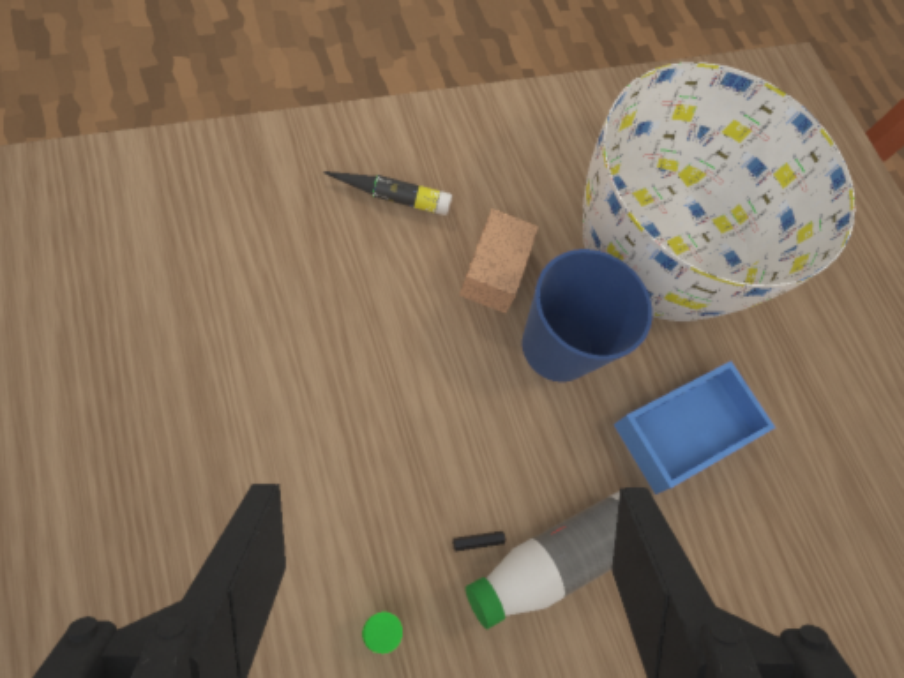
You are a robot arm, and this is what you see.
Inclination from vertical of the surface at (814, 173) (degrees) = 7
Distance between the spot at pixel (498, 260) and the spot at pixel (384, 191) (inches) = 4
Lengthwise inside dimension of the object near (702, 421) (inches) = 4
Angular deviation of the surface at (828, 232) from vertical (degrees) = 6
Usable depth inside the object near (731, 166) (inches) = 4
